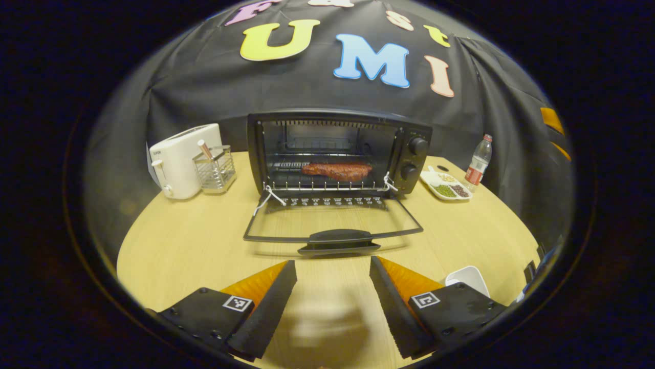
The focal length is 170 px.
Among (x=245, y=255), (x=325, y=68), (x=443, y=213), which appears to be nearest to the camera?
(x=245, y=255)

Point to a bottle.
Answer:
[478, 163]

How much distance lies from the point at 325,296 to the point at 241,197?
0.312m

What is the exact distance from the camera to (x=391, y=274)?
4.13 inches

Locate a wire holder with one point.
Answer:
(215, 166)

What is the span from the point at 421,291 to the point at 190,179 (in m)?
0.487

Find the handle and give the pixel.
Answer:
(340, 238)

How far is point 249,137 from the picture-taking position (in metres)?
0.263

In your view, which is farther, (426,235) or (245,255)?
(426,235)

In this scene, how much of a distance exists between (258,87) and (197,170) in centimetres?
43.8

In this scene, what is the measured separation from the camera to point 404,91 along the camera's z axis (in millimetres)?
566

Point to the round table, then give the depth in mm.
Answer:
[194,241], 219 mm

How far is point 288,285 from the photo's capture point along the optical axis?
0.373 feet

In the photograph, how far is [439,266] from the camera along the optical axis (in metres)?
0.198

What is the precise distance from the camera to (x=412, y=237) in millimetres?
266

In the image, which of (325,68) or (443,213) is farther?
(325,68)

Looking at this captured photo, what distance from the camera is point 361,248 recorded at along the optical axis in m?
0.221

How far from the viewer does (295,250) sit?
0.239 m

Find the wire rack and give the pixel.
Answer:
[327,182]

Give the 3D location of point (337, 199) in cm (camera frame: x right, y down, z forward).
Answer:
(2.0, 3.0, 32.5)

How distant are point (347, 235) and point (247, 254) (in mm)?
164

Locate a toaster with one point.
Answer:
[181,159]

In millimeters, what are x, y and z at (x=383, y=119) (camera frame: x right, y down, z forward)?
(100, -137, 258)
